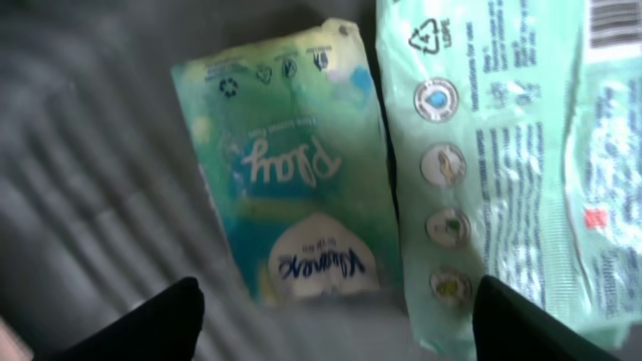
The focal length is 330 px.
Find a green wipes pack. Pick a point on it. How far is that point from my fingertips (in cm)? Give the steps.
Where the fingertips would meet: pixel (319, 296), depth ≈ 9.5 cm
Green wipes pack: pixel (277, 96), depth ≈ 8.7 cm
Ahead = object depth − fingertip depth = 8.7 − 9.5 = -0.8 cm
Right of the fingertips ≈ -1.1 cm
Down from the fingertips ≈ -5.6 cm
Total distance = √(ahead² + right² + down²) = √((-0.8)² + (-1.1)² + (-5.6)²) = 5.8 cm
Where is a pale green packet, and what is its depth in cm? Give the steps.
Pixel: (477, 55)
Edge pixels: (397, 178), (562, 178)
Span in pixels = 562 − 397 = 165 px
True span ≈ 4.5 cm
Distance from the camera = focal length × true span / span in pixels = 330 × 4.5 / 165 = 9.0 cm
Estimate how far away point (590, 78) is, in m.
0.085
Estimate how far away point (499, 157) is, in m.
0.088
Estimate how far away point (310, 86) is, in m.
0.086
